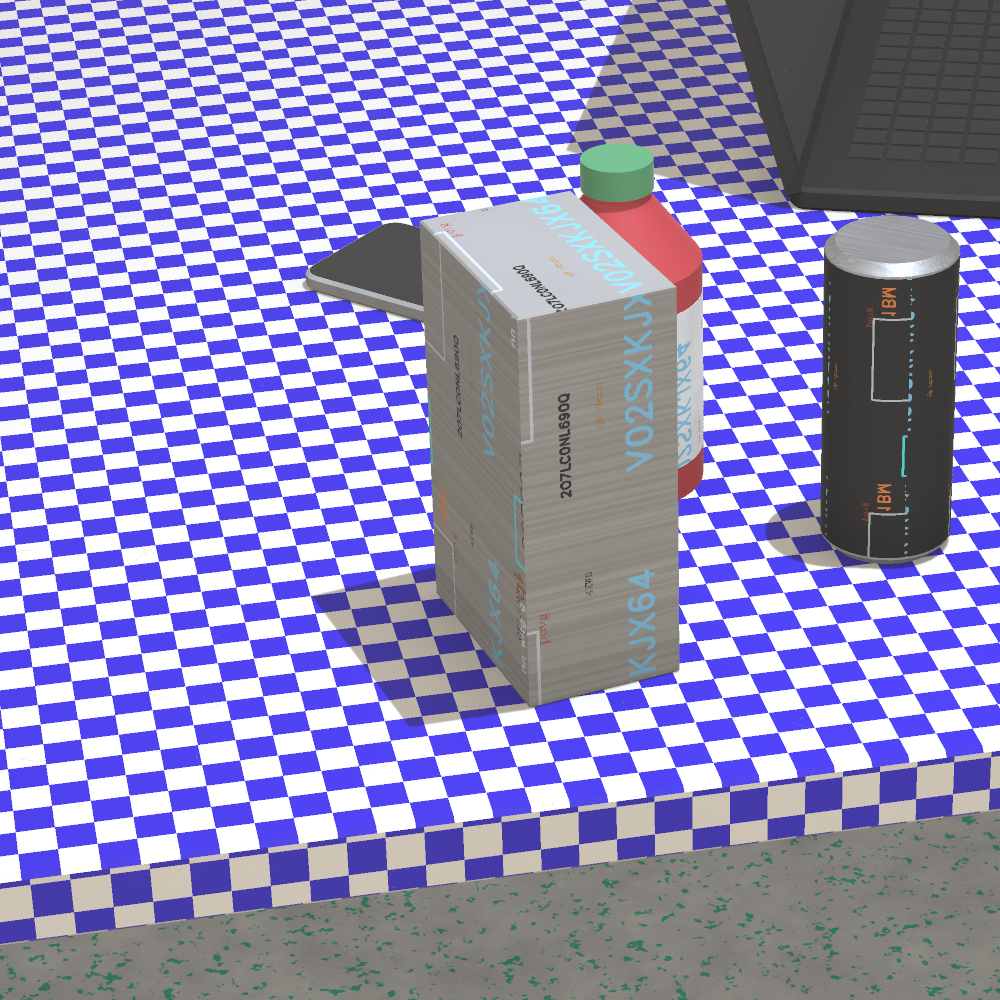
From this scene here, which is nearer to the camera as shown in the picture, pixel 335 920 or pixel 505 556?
pixel 505 556

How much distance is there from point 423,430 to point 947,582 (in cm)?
25.7

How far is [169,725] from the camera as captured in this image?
1331 mm

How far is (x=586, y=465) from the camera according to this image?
1.294 metres

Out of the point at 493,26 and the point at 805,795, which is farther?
the point at 493,26

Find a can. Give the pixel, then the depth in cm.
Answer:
[888,388], 137.8 cm

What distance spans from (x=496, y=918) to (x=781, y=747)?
1450 millimetres

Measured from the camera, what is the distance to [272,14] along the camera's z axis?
198.6 centimetres

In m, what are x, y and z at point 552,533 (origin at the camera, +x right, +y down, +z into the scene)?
(0.019, 0.012, 1.301)

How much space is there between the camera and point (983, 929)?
8.855 feet

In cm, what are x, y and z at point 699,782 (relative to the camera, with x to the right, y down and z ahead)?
(7.3, 10.3, 128.5)

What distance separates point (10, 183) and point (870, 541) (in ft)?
1.887

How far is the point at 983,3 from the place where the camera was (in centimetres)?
193.1

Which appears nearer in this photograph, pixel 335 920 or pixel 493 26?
pixel 493 26

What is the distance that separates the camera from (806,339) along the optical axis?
1.602 meters

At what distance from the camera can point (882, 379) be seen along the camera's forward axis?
137.7cm

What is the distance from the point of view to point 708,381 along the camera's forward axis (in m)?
1.569

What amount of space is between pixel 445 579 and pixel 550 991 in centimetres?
129.8
